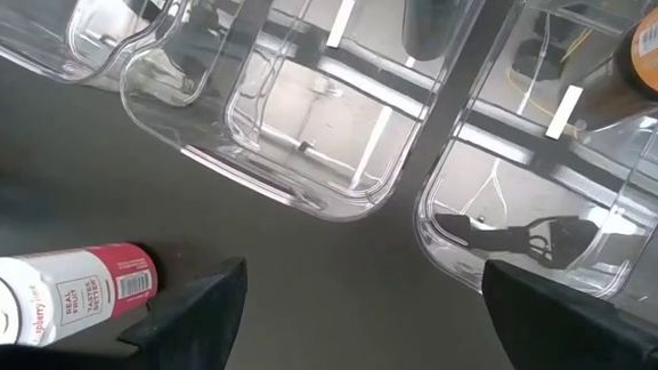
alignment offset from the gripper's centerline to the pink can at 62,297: left by 17.5cm / down by 7.6cm
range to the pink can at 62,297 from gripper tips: 21.2cm
